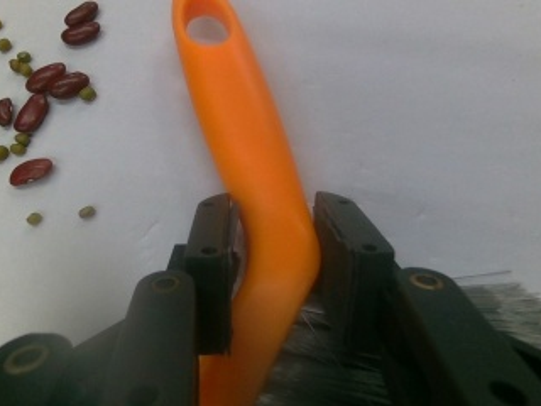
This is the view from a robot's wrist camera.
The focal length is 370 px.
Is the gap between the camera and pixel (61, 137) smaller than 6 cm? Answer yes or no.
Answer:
no
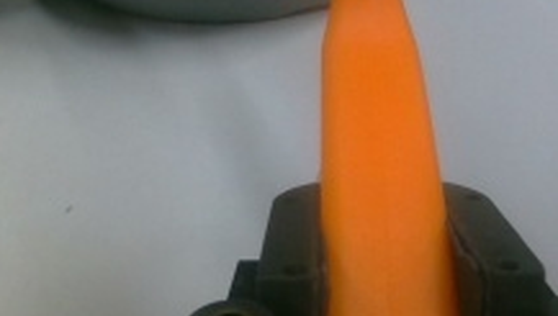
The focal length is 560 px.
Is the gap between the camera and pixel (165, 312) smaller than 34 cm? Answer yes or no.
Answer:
yes
